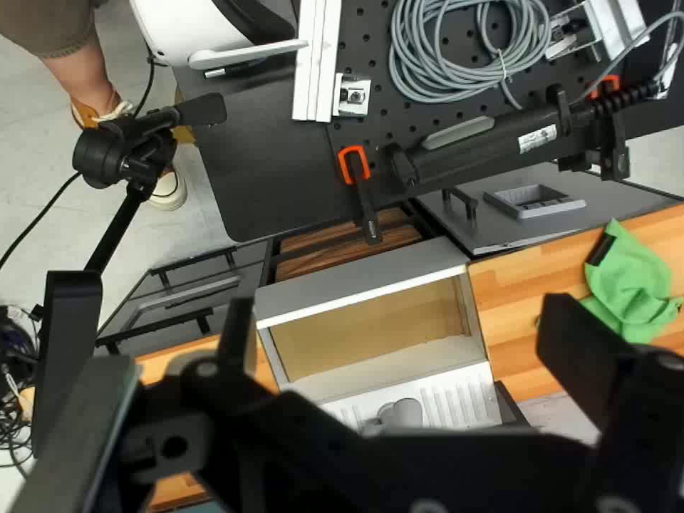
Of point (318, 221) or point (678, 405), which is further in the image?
point (318, 221)

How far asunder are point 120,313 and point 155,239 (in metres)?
0.28

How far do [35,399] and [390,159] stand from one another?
0.40 m

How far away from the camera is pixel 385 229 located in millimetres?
1163

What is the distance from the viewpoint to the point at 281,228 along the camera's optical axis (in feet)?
2.02

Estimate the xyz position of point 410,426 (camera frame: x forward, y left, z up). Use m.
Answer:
(0.827, -0.106, -0.267)

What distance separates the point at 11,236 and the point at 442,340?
114.2 centimetres

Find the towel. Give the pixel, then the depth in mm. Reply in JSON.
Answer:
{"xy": [628, 278], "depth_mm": 814}

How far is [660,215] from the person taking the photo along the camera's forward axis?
2.618ft

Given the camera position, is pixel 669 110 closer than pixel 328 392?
Yes

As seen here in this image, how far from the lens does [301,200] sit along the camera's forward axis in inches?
23.90

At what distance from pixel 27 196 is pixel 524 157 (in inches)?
49.00

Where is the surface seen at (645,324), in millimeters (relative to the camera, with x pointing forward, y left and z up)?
(821, -459, -104)

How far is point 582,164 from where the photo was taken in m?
0.64

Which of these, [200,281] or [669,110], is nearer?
[669,110]

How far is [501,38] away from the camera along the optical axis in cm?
55.7

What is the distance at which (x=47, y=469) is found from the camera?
0.08m

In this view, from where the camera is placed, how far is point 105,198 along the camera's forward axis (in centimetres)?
130.7
